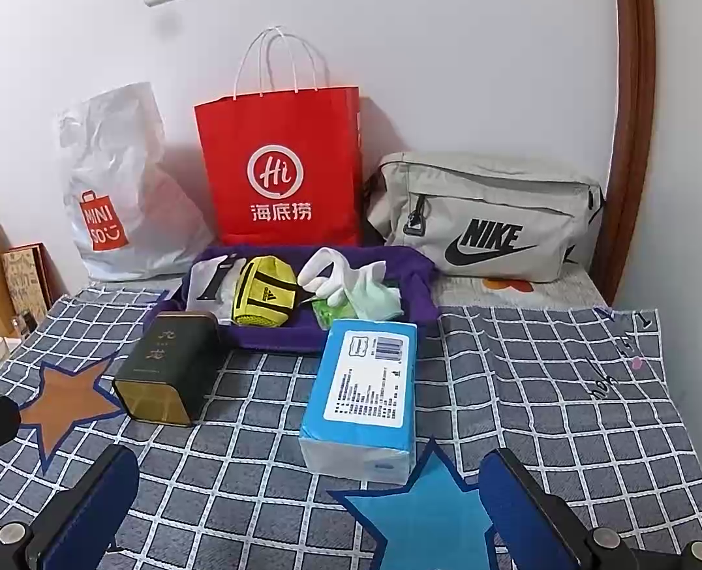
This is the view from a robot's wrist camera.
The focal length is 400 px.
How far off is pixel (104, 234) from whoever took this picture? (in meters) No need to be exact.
Approximately 0.55 m.
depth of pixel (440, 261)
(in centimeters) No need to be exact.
Approximately 60 cm.
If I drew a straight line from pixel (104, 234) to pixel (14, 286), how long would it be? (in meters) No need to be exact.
Approximately 0.56 m.
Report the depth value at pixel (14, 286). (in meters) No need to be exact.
Approximately 0.79 m.
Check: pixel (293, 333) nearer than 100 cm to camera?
Yes.
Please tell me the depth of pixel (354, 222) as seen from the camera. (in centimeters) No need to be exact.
Approximately 62 cm.
